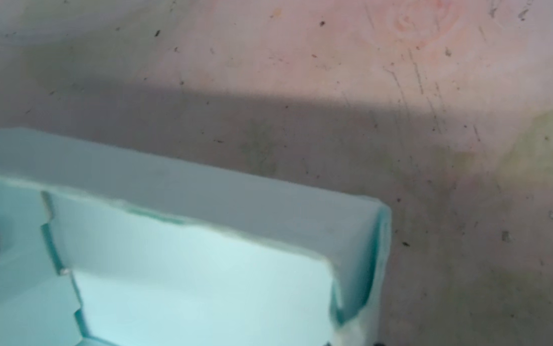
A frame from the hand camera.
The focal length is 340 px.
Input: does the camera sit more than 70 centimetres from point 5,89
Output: no
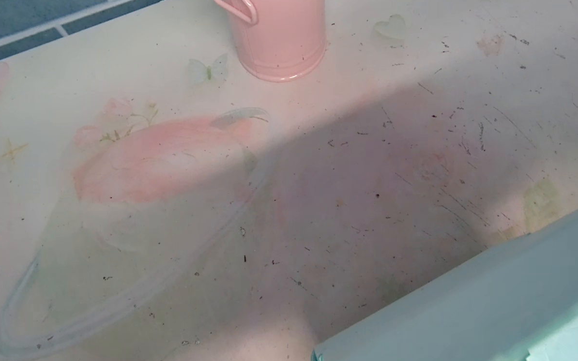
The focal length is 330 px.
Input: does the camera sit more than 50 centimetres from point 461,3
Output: no
